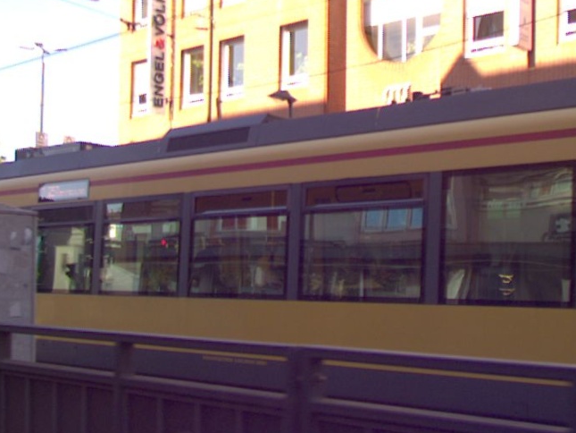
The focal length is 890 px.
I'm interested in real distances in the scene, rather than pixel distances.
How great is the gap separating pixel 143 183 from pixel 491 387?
18.0ft

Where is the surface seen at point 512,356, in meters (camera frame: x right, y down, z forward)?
(2.00, 1.21, 7.90)

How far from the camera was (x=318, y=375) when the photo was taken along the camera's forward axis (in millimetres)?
9396

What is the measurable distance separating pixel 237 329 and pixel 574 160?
4.17m

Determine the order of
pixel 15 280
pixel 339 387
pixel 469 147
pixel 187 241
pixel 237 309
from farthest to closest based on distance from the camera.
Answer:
pixel 187 241 → pixel 237 309 → pixel 339 387 → pixel 469 147 → pixel 15 280

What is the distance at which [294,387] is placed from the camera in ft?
31.4

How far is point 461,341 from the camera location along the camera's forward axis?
827cm

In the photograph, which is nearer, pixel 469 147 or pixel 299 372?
pixel 469 147

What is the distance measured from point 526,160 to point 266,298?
330 cm

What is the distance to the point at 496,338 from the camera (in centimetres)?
804

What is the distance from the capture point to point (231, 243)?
1388cm

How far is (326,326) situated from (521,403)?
91.5 inches

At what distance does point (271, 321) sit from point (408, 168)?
232cm

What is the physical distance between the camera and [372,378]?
891cm

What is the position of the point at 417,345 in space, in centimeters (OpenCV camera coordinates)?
(125, 121, 859)

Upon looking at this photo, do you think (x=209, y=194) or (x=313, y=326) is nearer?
(x=313, y=326)

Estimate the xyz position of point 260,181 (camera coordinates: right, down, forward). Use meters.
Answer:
(-0.31, -0.38, 10.15)

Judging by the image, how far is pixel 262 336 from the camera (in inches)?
391

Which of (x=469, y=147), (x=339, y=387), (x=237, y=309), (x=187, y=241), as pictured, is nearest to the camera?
(x=469, y=147)

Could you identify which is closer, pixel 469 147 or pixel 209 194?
pixel 469 147

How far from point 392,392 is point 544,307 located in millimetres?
1806

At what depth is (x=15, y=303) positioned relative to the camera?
379 cm

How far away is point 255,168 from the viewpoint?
10241mm
